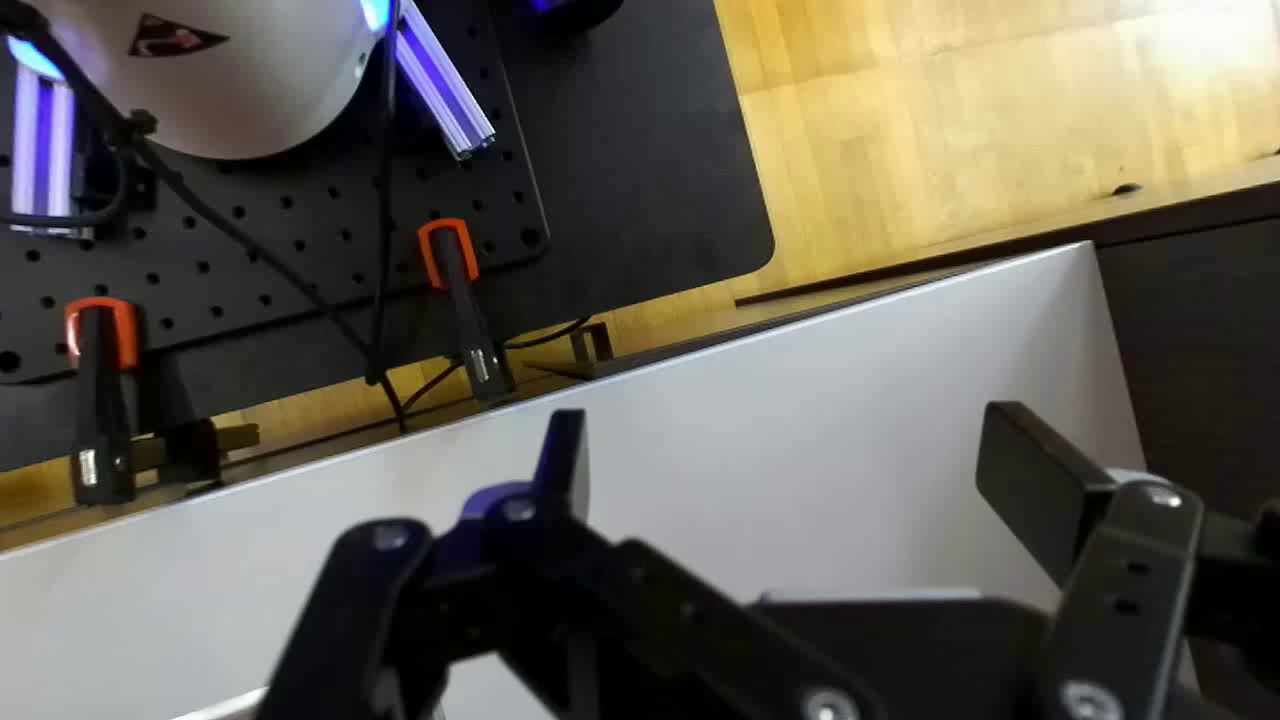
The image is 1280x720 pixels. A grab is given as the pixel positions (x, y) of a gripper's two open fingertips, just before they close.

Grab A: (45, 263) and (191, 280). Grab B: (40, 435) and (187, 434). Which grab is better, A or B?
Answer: B

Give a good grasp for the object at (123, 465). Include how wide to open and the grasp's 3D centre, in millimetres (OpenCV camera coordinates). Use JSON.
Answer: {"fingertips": [[71, 401], [157, 398]], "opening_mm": 41, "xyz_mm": [-284, 26, 390]}

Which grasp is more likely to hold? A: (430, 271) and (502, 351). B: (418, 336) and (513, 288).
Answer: B

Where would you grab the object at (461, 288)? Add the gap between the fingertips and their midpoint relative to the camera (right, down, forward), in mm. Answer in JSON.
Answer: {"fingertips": [[436, 320], [497, 300]], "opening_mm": 37, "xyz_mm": [-106, -25, 429]}

